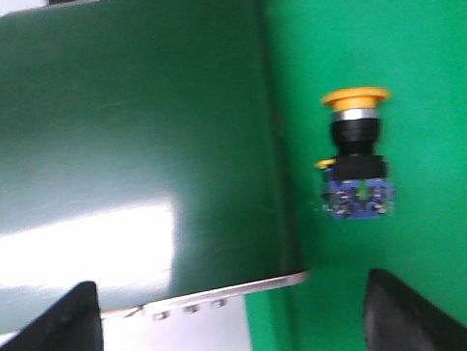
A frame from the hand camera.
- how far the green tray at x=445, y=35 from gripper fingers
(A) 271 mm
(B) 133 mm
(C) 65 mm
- A
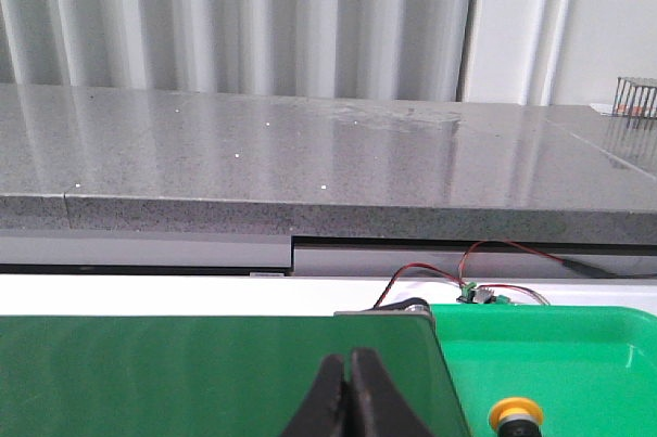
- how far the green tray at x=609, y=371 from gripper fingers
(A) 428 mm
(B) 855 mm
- A
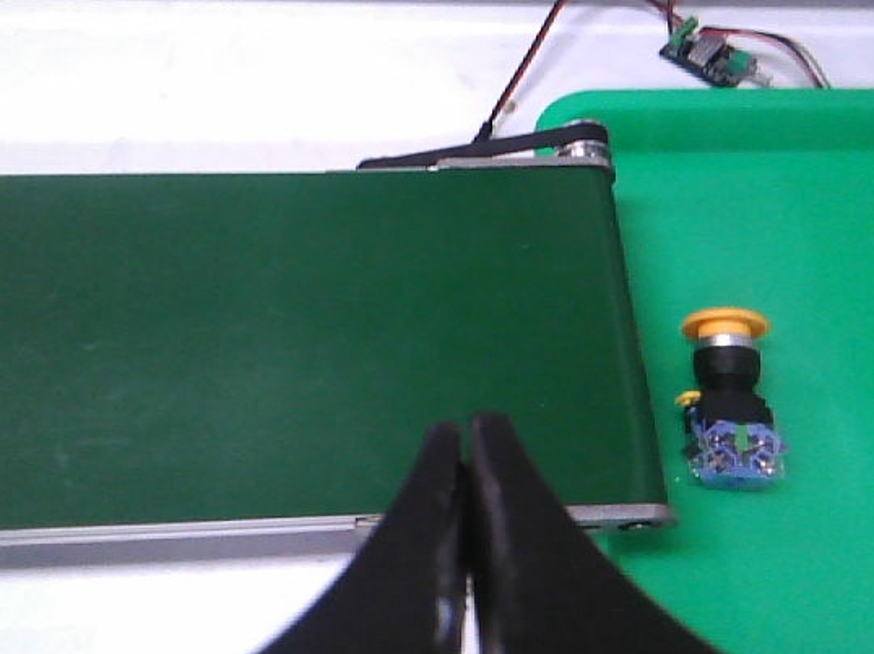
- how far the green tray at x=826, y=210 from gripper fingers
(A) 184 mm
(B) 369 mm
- B
